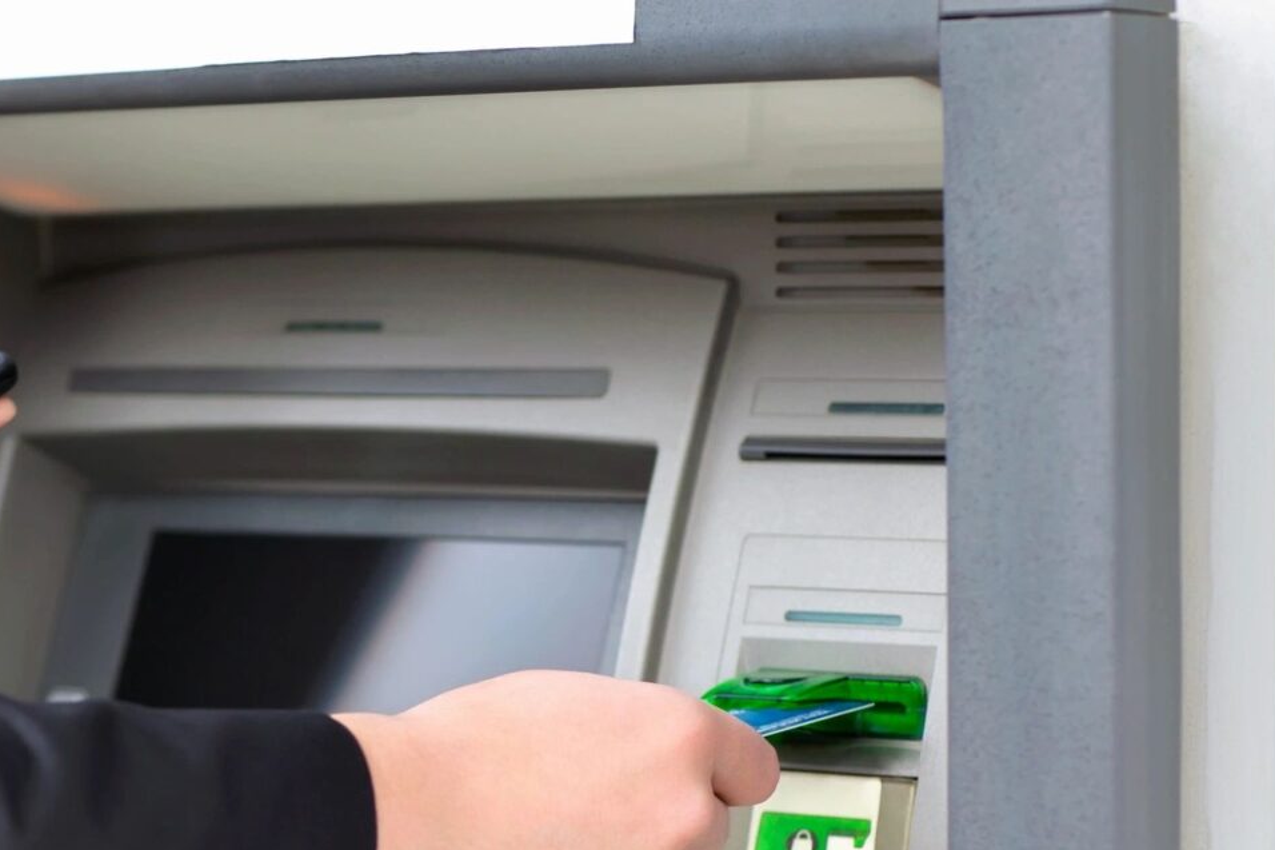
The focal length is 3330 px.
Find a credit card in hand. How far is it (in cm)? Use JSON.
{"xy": [798, 715], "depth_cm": 116.1}
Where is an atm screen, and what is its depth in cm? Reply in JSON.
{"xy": [376, 663], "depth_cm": 133.3}
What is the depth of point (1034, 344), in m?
1.006
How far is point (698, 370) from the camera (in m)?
1.255
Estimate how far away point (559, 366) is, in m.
1.287
